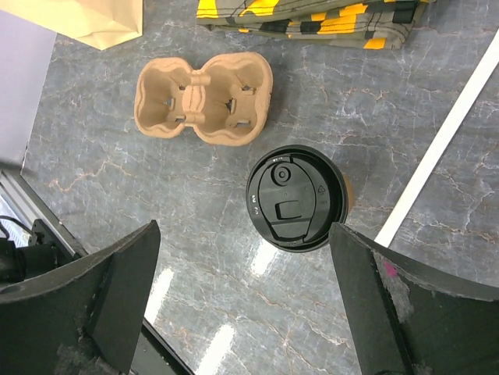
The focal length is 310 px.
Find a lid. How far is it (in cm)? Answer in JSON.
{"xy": [297, 195], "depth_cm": 23.9}
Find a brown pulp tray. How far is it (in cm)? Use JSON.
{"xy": [221, 99], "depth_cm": 38.6}
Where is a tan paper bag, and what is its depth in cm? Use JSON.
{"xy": [103, 23], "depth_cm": 45.1}
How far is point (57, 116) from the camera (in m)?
0.62
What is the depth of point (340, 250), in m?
0.13
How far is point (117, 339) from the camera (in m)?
0.10
